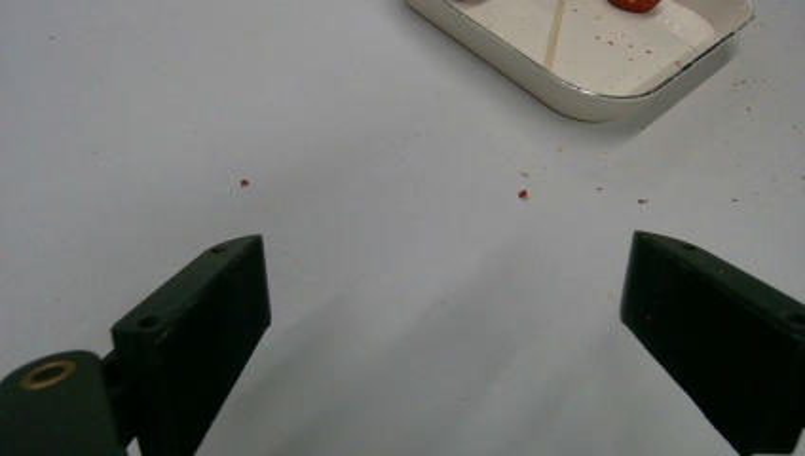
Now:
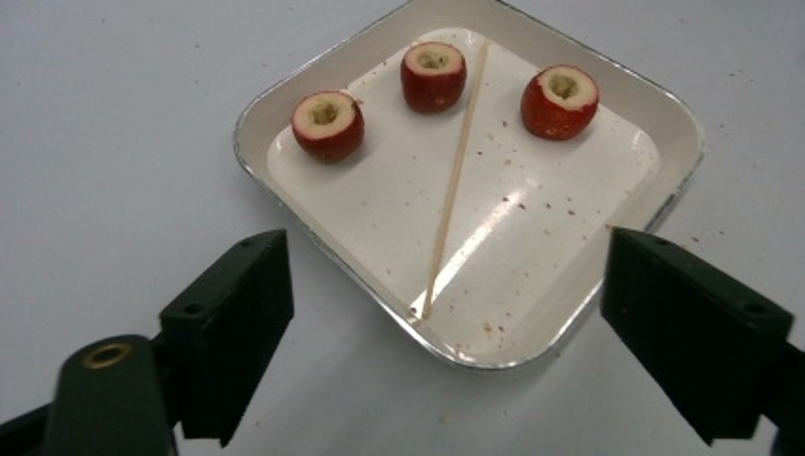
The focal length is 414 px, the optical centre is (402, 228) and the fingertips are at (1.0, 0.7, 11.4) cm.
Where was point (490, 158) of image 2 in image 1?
[584, 14]
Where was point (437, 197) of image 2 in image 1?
[545, 29]
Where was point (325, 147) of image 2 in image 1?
out of view
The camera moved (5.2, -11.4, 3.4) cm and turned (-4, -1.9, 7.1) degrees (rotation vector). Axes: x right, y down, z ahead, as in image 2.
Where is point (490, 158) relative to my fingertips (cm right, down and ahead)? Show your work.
In image 1: (584, 14)
Lens distortion: small
With the camera's turn undone = (584, 14) rotated by (4, 1.9, -7.1) degrees = (577, -51)
Parallax in y = -51 − 158 = -209 px
Pixels from centre = -51 − 228 = -279 px
Depth = (focal length × move down − pixels from centre × move ahead) ÷ parallax = (414 × (-11.4) − (-279) × 3.4) ÷ (-209) = (-4719.6 − (-948.6)) ÷ (-209) = -3771 ÷ (-209) = 18.0 cm
Right of the camera = (x − centre x) × depth ÷ focal length = (490 − 402) × 18.0 ÷ 414 = 3.8 cm
Down from the camera = (y − centre y) × depth ÷ focal length = (158 − 228) × 18.0 ÷ 414 = -3.0 cm
From the fingertips = (right, down, depth) − fingertips = (3.8, -3.0, 18.0) − (1.0, 0.7, 11.4) = (2.8, -3.7, 6.6) cm
Would the fingertips close on that exact spot? no
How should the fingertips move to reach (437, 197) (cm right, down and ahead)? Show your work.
In image 1: (545, 29)
Lens distortion: small
With the camera's turn undone = (545, 29) rotated by (4, 1.9, -7.1) degrees = (537, -29)
Parallax in y = -29 − 197 = -226 px
Pixels from centre = -29 − 228 = -257 px
Depth = (focal length × move down − pixels from centre × move ahead) ÷ parallax = (414 × (-11.4) − (-257) × 3.4) ÷ (-226) = (-4719.6 − (-873.8)) ÷ (-226) = -3845.8 ÷ (-226) = 17.0 cm
Right of the camera = (x − centre x) × depth ÷ focal length = (437 − 402) × 17.0 ÷ 414 = 1.4 cm
Down from the camera = (y − centre y) × depth ÷ focal length = (197 − 228) × 17.0 ÷ 414 = -1.3 cm
From the fingertips = (right, down, depth) − fingertips = (1.4, -1.3, 17.0) − (1.0, 0.7, 11.4) = (0.4, -2.0, 5.6) cm
Would the fingertips close on that exact spot? no
